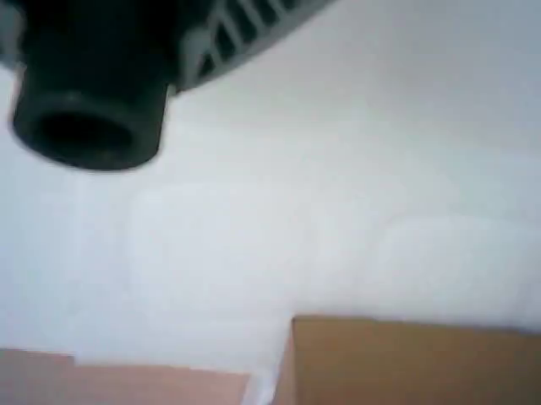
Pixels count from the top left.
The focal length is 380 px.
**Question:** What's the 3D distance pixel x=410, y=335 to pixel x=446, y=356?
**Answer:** 1.7 centimetres

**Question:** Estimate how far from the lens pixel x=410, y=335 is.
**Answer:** 17.7 centimetres

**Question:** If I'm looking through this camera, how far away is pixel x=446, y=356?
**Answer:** 17.1 centimetres

